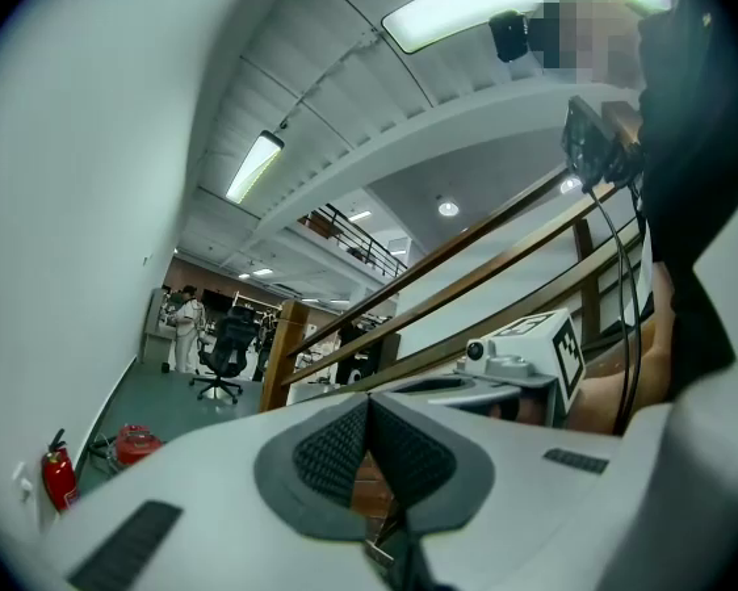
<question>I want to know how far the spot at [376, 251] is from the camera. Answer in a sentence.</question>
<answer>Its depth is about 17 ft.</answer>
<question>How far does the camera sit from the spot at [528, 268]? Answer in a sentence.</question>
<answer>The depth is 6 ft.</answer>
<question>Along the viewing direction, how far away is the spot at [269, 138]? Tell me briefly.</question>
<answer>Looks like 3 ft.</answer>
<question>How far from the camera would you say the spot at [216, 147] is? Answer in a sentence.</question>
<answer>It's roughly 5 ft from the lens.</answer>
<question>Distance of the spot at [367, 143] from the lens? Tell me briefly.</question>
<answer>Somewhere near 4 ft.</answer>
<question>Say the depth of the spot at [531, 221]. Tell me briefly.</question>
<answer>Roughly 6 ft.</answer>
